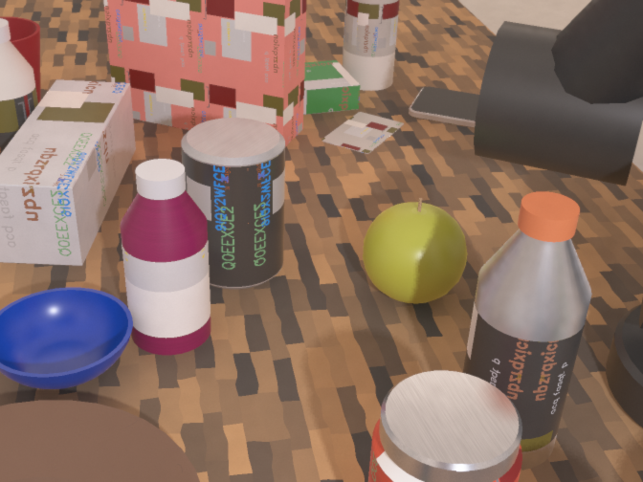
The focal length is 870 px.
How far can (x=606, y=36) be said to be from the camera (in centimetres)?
55.7

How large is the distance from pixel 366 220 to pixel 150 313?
9.49 inches

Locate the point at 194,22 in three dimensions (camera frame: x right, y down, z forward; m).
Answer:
(-0.119, -0.205, 0.816)

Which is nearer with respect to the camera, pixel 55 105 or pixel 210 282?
pixel 210 282

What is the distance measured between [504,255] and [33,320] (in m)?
0.32

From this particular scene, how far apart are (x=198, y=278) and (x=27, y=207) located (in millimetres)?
164

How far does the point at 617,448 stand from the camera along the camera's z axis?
0.52 meters

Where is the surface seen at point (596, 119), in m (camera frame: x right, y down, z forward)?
(0.188, -0.083, 0.587)

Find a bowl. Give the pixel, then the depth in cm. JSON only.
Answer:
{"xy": [57, 337], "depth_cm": 58.8}

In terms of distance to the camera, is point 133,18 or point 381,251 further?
point 133,18

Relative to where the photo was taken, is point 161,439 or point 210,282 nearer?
point 161,439

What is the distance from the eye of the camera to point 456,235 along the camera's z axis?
2.014 ft

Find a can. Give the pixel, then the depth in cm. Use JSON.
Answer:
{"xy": [238, 197], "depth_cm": 60.4}

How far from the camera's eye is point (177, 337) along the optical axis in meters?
0.58

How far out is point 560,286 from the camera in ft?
1.46

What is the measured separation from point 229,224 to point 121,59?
33.1 cm

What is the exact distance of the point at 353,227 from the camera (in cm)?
73.3

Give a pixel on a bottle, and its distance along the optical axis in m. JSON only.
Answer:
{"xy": [532, 318], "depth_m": 0.447}

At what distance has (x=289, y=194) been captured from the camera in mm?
776

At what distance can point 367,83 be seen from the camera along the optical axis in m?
0.98
